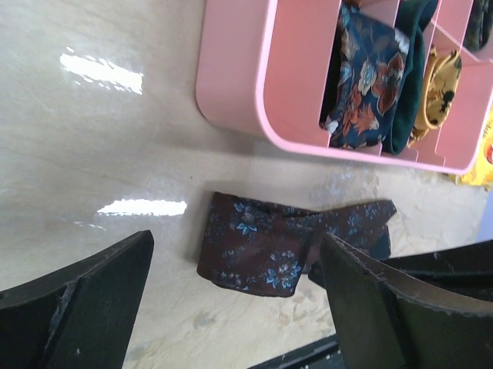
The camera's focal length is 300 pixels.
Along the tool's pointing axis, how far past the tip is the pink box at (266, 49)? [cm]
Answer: About 5.3 centimetres.
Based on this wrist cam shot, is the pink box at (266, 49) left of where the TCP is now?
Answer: No.
